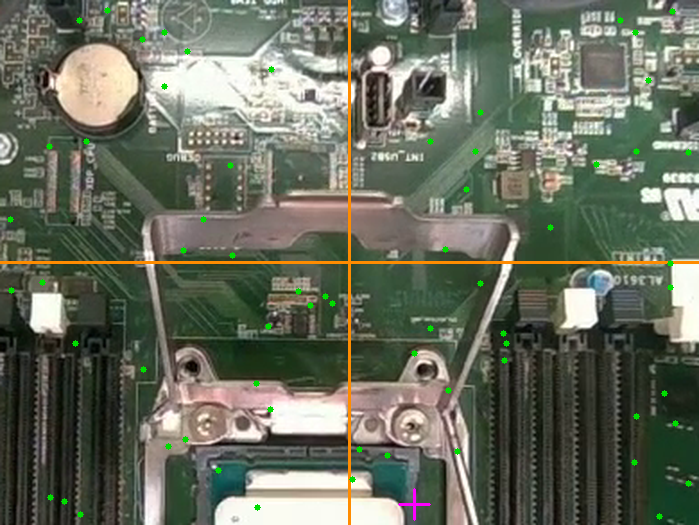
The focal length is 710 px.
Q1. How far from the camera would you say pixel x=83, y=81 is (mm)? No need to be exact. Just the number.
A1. 161

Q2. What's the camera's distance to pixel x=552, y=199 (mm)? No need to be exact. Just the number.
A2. 179

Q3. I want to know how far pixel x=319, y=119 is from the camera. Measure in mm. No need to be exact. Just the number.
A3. 173

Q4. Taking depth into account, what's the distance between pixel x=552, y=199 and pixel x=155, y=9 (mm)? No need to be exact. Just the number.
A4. 107

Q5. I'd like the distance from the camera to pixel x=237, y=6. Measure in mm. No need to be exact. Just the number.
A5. 173

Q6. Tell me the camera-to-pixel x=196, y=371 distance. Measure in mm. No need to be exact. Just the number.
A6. 166

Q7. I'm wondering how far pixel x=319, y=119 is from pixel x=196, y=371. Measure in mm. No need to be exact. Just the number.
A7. 68

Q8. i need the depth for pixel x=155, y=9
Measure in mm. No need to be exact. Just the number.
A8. 171

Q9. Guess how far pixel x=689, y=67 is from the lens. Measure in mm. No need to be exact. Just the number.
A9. 186

